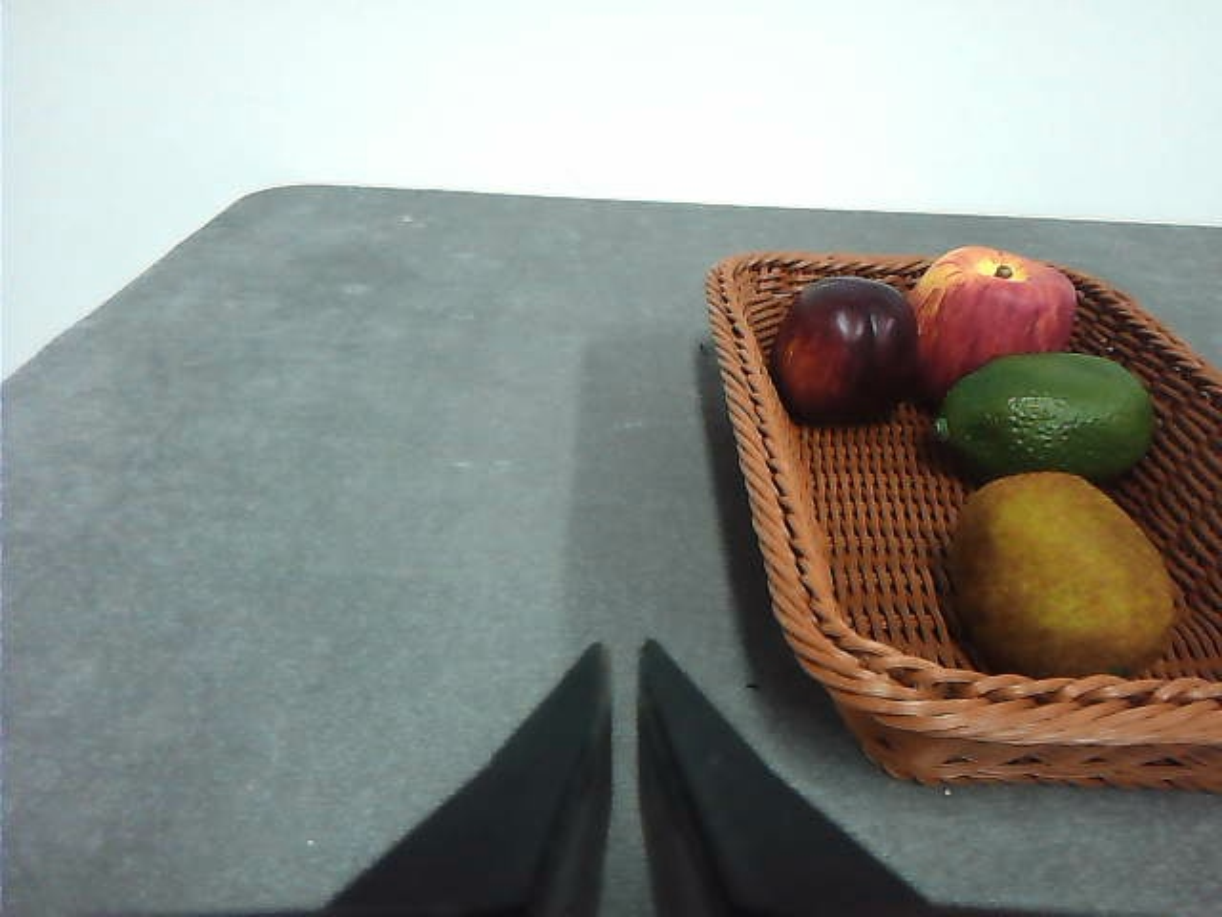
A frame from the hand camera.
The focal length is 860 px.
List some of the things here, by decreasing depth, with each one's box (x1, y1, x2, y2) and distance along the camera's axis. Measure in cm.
red apple: [909, 246, 1077, 401]; 36.8 cm
red apple: [769, 277, 916, 424]; 36.5 cm
brown wicker basket: [706, 252, 1222, 791]; 33.3 cm
green avocado: [934, 352, 1155, 481]; 32.6 cm
yellow-brown round fruit: [951, 472, 1176, 676]; 24.9 cm

